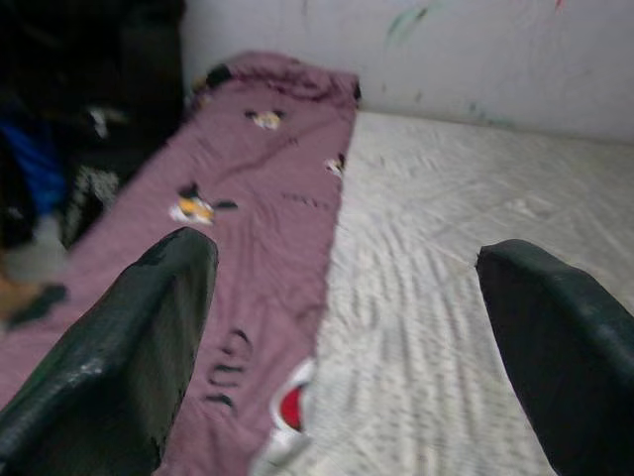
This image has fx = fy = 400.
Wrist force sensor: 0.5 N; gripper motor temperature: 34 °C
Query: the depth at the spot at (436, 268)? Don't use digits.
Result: Seventy-two centimetres
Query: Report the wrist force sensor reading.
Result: The wrist force sensor reads 0.5 N.
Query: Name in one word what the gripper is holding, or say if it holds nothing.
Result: Nothing
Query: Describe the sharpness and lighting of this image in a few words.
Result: Blurry and dimly lit
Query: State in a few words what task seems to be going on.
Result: Possibly spreading or folding a cloth
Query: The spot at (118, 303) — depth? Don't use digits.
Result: Six centimetres
